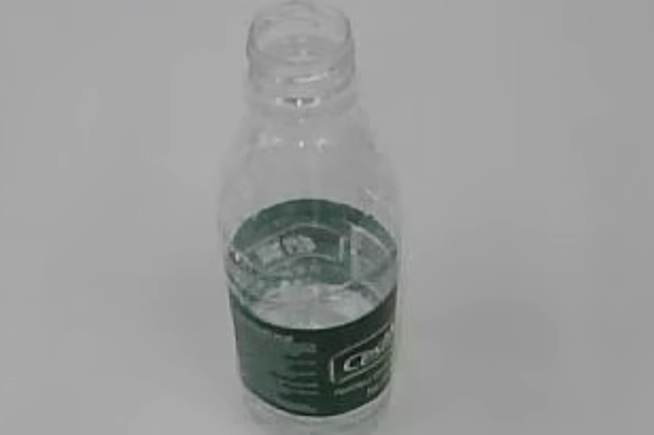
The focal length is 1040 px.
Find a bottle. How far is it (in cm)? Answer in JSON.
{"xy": [306, 200], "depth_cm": 30.8}
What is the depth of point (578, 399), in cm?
39.9
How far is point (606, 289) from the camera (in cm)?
42.9
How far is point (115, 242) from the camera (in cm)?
46.5
